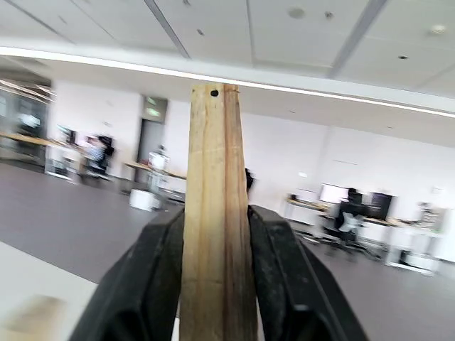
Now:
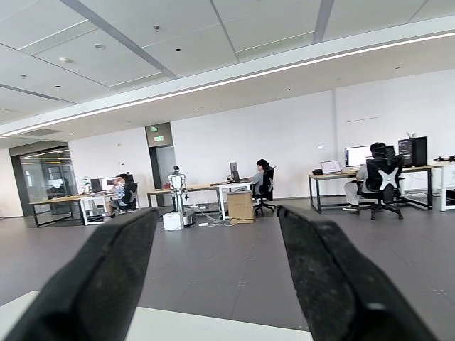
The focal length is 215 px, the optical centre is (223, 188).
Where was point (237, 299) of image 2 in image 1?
hidden
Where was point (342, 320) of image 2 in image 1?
on the gripper
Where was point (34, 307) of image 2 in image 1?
on the gripper
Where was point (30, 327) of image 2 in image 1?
on the gripper
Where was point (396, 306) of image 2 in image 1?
on the gripper
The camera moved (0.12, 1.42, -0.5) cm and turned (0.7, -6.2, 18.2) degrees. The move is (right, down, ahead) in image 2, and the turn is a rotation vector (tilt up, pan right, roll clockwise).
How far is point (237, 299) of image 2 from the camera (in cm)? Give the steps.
Match in image 1: hidden, so can't triangulate
Depth ≈ 153.9 cm
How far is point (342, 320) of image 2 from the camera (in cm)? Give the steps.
Match in image 1: it moves with the camera, so can't triangulate
Depth ≈ 5.8 cm
